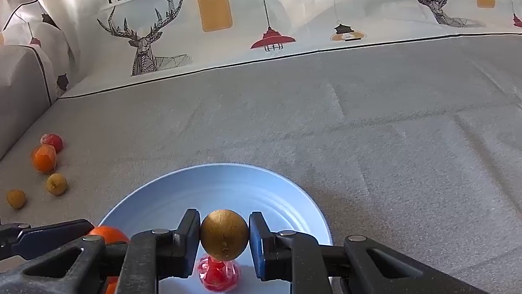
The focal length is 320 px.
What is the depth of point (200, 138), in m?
0.382
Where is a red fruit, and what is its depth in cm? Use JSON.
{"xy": [54, 140], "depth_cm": 42.1}
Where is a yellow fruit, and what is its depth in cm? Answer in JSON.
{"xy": [56, 184], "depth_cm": 34.4}
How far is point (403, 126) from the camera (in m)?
0.312
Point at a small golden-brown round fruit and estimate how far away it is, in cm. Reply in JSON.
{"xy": [224, 231], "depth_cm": 12.8}
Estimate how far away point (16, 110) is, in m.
0.447
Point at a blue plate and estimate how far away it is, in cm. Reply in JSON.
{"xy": [245, 189], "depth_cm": 28.0}
